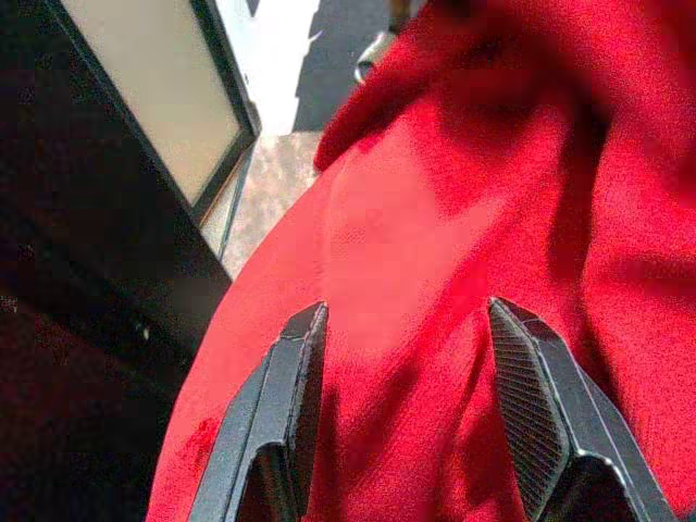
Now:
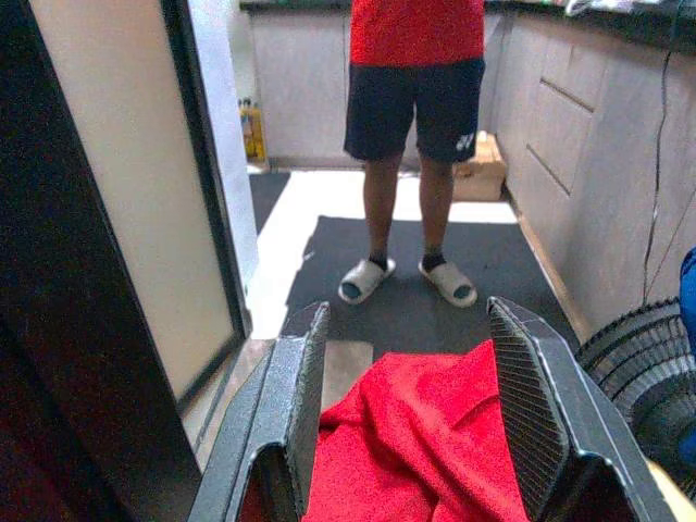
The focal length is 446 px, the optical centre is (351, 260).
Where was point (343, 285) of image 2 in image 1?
[359, 66]
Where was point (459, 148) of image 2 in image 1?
out of view
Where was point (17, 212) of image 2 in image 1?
out of view
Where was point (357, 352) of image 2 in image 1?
hidden
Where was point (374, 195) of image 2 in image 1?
out of view
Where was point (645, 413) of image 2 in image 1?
out of view
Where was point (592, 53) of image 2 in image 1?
out of view
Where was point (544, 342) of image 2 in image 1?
on the gripper
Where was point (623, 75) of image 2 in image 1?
out of view
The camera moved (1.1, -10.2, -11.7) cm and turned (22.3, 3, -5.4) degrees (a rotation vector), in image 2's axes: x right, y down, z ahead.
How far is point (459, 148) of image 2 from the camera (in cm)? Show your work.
In image 1: out of view, so can't triangulate
Depth ≈ 114.6 cm
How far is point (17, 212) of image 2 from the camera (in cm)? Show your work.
In image 1: out of view, so can't triangulate
Depth ≈ 22.3 cm
